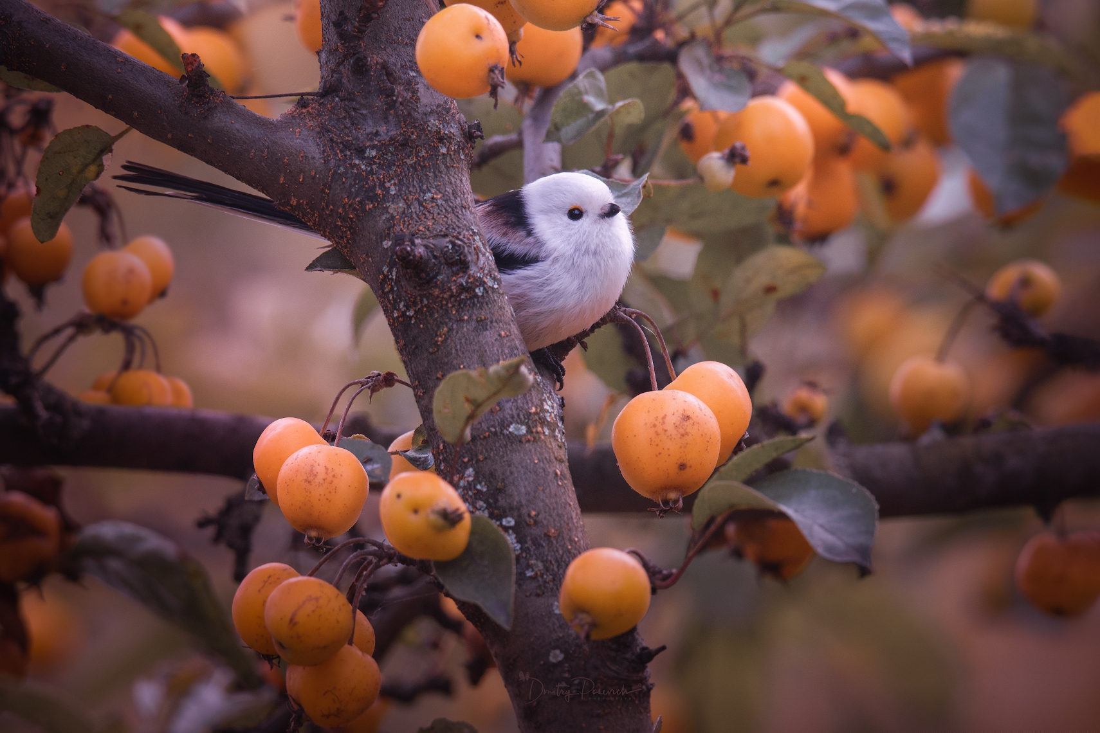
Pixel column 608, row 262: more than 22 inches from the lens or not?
no
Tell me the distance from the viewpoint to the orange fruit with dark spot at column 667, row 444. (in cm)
26.1 centimetres
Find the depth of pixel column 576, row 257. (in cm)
36.3 centimetres
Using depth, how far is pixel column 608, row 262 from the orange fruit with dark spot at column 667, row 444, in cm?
11.4 centimetres
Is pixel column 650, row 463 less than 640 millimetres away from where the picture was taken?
yes
